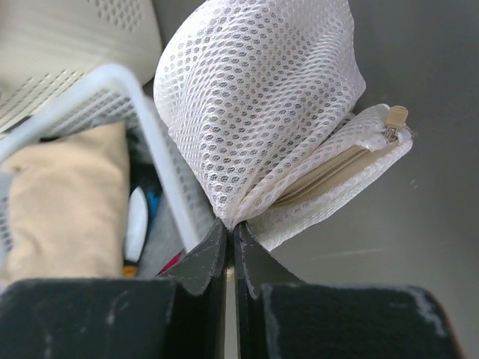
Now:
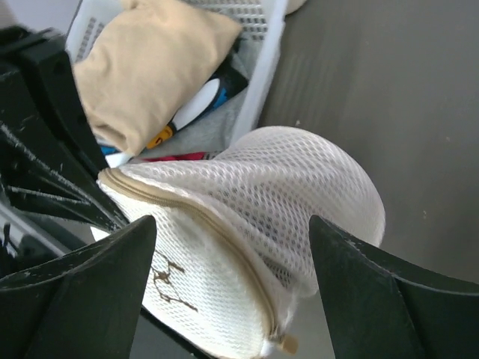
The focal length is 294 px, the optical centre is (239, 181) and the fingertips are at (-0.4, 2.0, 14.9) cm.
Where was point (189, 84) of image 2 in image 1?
[116, 219]
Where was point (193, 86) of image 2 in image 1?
[120, 218]
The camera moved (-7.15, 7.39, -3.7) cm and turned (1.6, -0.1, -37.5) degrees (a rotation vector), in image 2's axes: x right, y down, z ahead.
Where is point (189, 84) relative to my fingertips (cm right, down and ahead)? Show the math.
In image 1: (116, 219)
Lens distortion: small
With the camera's turn undone = (116, 219) rotated by (-1.6, 0.1, 37.5) degrees = (116, 144)
Disparity in x = 116 - 189 = -73 px
Pixels from centre = 116 - 239 = -123 px
Depth = (focal length * move right - pixels from centre * move ahead) / disparity = (294 * (-7.15) - (-123) * (-3.7)) / (-73) = (-2102.1 - 455.1) / (-73) = -2557.2 / (-73) = 35.0 cm
Right of the camera = (x - centre x) * depth / focal length = (189 - 239) * 35.0 / 294 = -6.0 cm
Down from the camera = (y - centre y) * depth / focal length = (84 - 181) * 35.0 / 294 = -11.5 cm
Offset = (right, down, depth) - fingertips = (-6.0, -11.5, 35.0) - (-0.4, 2.0, 14.9) = (-5.6, -13.5, 20.1) cm
Would closing now pinch that exact spot? no
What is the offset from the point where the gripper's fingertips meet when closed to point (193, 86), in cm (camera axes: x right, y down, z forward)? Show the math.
In image 1: (120, 218)
Lens distortion: small
With the camera's turn undone = (120, 218) rotated by (-1.6, 0.1, 37.5) degrees = (120, 146)
Disparity in x = 120 - 193 = -73 px
Pixels from centre = 120 - 239 = -119 px
Depth = (focal length * move right - pixels from centre * move ahead) / disparity = (294 * (-7.15) - (-119) * (-3.7)) / (-73) = (-2102.1 - 440.3) / (-73) = -2542.4 / (-73) = 34.8 cm
Right of the camera ~ -5.5 cm
Down from the camera ~ -11.4 cm
Offset = (right, down, depth) - fingertips = (-5.5, -11.4, 34.8) - (-0.4, 2.0, 14.9) = (-5.1, -13.4, 19.9) cm
Would closing now pinch that exact spot? no
